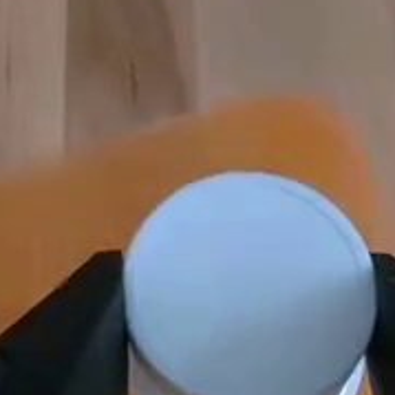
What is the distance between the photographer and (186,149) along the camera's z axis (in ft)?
0.498

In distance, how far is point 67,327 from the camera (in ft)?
0.265

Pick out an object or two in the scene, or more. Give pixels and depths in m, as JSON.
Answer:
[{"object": "white pill bottle", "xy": [252, 314], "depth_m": 0.095}]

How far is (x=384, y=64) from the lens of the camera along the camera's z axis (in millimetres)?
227

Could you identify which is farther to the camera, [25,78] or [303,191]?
[25,78]

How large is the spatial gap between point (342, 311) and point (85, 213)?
7.3 cm

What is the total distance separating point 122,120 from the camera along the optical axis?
0.227 metres

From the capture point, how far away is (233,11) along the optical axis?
238 millimetres

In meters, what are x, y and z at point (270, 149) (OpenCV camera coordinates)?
(0.015, -0.010, 0.151)

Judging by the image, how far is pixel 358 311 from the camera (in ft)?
0.313

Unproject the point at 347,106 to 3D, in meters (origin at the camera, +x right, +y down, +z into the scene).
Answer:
(0.046, -0.028, 0.222)

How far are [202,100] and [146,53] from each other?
1.02 inches

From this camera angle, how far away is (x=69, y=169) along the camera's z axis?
0.497 ft

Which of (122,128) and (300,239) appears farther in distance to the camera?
(122,128)

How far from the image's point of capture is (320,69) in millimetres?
228

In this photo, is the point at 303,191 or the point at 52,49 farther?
the point at 52,49

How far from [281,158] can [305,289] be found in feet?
0.190

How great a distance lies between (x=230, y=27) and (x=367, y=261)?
152 millimetres
